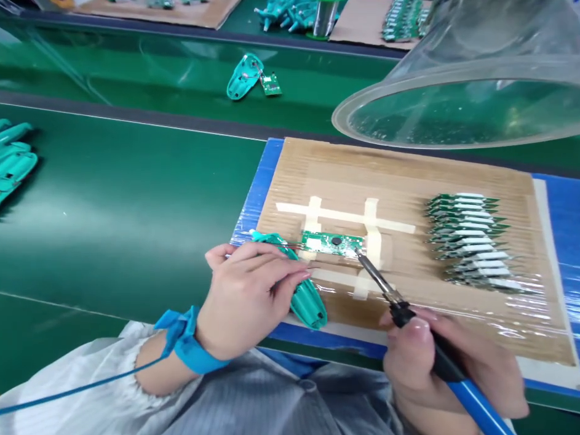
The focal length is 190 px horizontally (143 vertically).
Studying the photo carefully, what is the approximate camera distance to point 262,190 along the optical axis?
0.892ft

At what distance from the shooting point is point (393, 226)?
10.25 inches

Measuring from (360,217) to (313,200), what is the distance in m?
0.067

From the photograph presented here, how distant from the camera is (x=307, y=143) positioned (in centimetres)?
29.3

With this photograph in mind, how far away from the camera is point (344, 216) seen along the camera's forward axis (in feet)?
0.849

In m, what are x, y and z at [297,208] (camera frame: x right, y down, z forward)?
(0.009, -0.016, 0.257)

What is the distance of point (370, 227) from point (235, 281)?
187 millimetres

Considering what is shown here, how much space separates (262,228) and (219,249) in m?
0.079

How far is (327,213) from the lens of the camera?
258 millimetres

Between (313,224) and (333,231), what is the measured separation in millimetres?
26

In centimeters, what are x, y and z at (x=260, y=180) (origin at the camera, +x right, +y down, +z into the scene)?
(-4.4, -7.1, 27.5)

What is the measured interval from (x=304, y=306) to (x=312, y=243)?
87 millimetres

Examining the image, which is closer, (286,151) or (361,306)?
(361,306)

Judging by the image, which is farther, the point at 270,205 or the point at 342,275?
the point at 270,205

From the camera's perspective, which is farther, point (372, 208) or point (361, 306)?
point (372, 208)

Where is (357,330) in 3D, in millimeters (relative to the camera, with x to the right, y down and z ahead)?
(72, 163, 220)

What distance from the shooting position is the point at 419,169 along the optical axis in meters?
0.288

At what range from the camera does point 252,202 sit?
0.866 feet

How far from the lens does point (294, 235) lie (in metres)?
0.246

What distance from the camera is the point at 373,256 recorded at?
0.231 metres

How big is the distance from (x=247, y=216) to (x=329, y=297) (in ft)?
0.533
